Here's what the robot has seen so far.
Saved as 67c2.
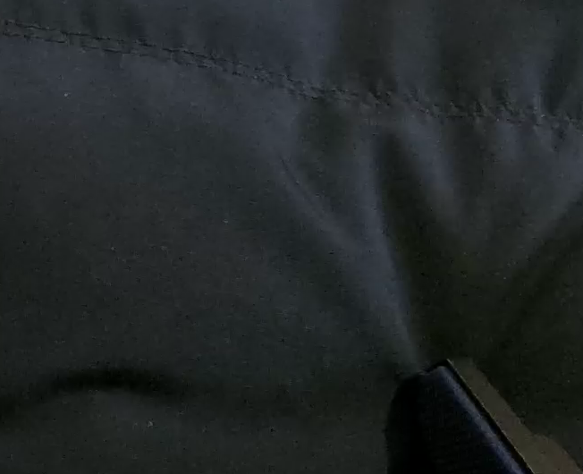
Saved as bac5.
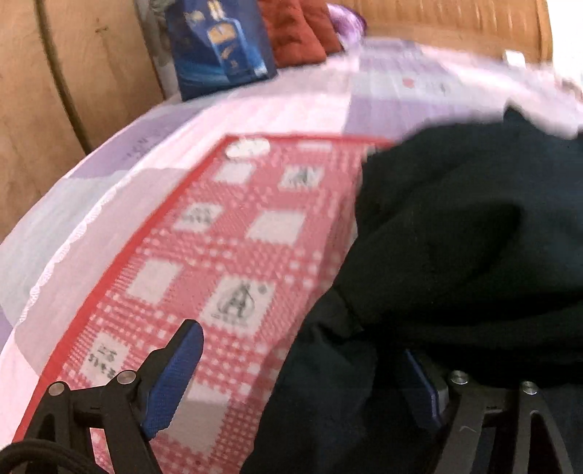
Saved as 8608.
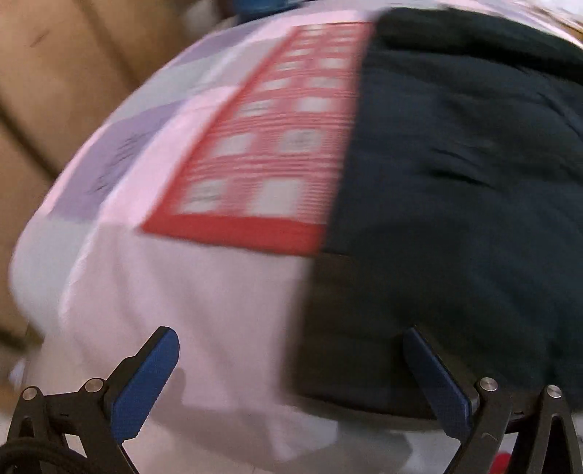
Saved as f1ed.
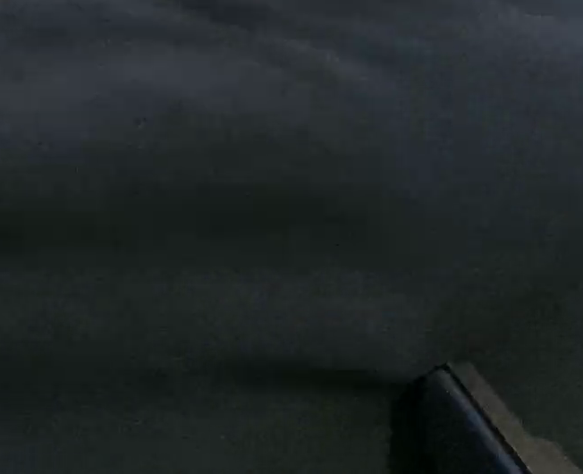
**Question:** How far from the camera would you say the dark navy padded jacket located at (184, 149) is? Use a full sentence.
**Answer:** The distance between the lens and the dark navy padded jacket located at (184, 149) is 9.4 centimetres.

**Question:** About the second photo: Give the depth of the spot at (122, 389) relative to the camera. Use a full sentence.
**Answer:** The spot at (122, 389) appears at a camera distance of 4.9 centimetres.

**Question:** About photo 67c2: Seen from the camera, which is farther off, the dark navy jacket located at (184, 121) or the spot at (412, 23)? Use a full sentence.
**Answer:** For the dark navy jacket located at (184, 121) versus the spot at (412, 23), the deeper object is the spot at (412, 23).

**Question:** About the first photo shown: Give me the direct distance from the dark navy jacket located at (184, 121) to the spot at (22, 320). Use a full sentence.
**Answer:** From the dark navy jacket located at (184, 121) to the spot at (22, 320) it is 5.3 centimetres.

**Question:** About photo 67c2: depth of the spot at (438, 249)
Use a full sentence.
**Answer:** The spot at (438, 249) sits 12.5 centimetres from the camera.

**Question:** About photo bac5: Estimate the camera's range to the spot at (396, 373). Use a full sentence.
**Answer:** The spot at (396, 373) has a depth from the camera of 8.0 centimetres.

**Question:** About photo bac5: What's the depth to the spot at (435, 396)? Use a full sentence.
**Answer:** The depth of the spot at (435, 396) is 5.2 centimetres.

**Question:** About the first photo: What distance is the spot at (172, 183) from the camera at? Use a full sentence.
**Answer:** The camera sees the spot at (172, 183) at a depth of 11.0 centimetres.

